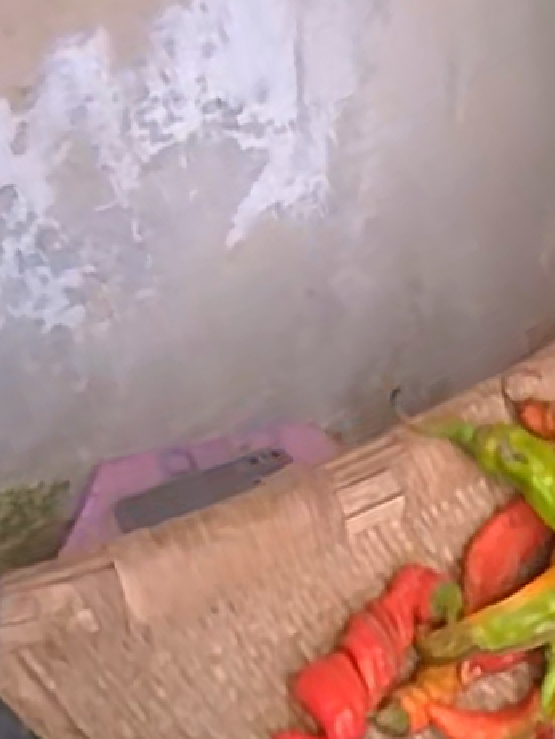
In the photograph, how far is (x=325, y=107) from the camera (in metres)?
0.95

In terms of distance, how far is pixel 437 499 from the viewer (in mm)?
562

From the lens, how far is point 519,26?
1.00 m

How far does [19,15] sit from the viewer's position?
0.76 m

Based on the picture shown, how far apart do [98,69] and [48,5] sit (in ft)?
0.20

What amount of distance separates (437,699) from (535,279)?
0.77m

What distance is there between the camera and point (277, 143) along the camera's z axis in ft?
3.07

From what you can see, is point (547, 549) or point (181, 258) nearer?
point (547, 549)

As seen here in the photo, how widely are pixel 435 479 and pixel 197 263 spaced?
17.25 inches

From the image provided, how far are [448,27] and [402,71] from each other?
0.180 feet

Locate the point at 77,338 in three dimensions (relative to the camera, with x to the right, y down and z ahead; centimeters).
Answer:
(-16.0, -2.6, 90.9)

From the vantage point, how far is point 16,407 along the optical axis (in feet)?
2.96

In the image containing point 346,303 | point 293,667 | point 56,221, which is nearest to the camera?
point 293,667

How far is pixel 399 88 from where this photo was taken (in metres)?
0.98

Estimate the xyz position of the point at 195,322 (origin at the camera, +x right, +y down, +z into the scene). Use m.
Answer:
(-0.070, -0.041, 0.974)

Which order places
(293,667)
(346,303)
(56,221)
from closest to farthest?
(293,667)
(56,221)
(346,303)

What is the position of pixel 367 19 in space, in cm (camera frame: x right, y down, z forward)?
(7.5, -29.2, 92.6)

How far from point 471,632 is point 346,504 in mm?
84

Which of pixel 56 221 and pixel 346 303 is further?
pixel 346 303

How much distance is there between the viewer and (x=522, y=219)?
1160mm

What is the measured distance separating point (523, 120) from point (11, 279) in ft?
1.73

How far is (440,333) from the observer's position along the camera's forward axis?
115.8 cm
